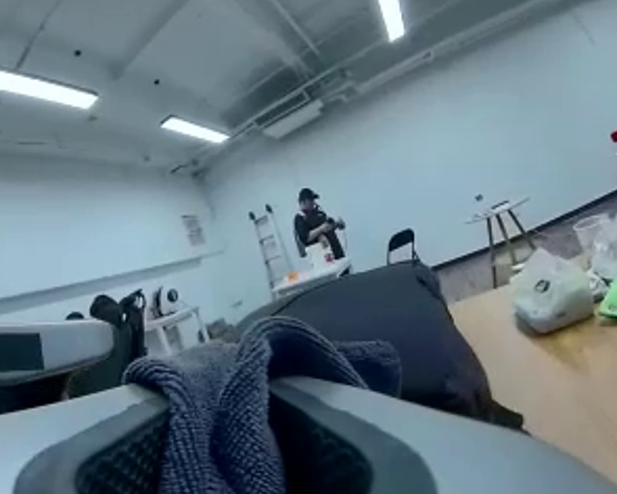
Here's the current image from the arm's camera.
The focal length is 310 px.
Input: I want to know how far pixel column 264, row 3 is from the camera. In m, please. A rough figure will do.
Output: 2.89 m
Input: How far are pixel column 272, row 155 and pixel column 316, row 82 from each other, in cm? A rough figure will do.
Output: 145 cm
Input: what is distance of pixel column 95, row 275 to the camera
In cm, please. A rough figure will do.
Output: 322 cm
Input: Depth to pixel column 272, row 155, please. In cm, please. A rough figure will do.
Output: 525 cm
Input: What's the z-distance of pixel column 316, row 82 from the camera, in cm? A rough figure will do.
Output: 436 cm
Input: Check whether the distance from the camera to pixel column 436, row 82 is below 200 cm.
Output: no
